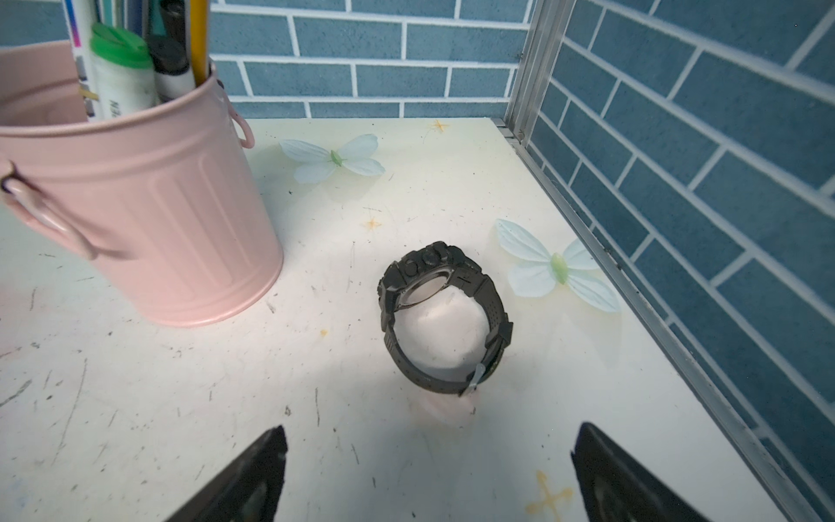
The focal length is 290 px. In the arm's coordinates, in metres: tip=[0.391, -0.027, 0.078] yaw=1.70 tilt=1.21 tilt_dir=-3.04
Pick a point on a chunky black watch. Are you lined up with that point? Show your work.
Chunky black watch: at (436, 263)
Going straight down, the gripper lands at: (411, 481)
Error right in the picture ≈ 0.009 m
Error up in the picture ≈ 0.094 m
Picture right, in the arm's axes = (cos(yaw), sin(yaw)) = (cos(1.70), sin(1.70)) = (-0.129, 0.992)
Picture up, in the arm's axes = (-sin(yaw), cos(yaw)) = (-0.992, -0.129)
Move = error right × picture right + error up × picture up = 0.009 × (-0.129, 0.992) + 0.094 × (-0.992, -0.129) = (-0.094, -0.003) m
Goal = tip + move = (0.391, -0.027) + (-0.094, -0.003) = (0.297, -0.030) m
Length of the move = √((-0.094)² + (-0.003)²) = 0.094 m
Lined up (within 0.02 m)? 0.094 ≥ 0.02, so no
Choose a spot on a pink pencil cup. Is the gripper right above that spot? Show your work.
Pink pencil cup: at (137, 189)
Going straight down, the gripper lands at: (411, 481)
Error right in the picture ≈ -0.123 m
Error up in the picture ≈ 0.078 m
Picture right, in the arm's axes = (cos(yaw), sin(yaw)) = (cos(1.70), sin(1.70)) = (-0.129, 0.992)
Picture up, in the arm's axes = (-sin(yaw), cos(yaw)) = (-0.992, -0.129)
Move = error right × picture right + error up × picture up = -0.123 × (-0.129, 0.992) + 0.078 × (-0.992, -0.129) = (-0.062, -0.132) m
Goal = tip + move = (0.391, -0.027) + (-0.062, -0.132) = (0.329, -0.159) m
Length of the move = √((-0.062)² + (-0.132)²) = 0.146 m
Lined up (within 0.02 m)? 0.146 ≥ 0.02, so no
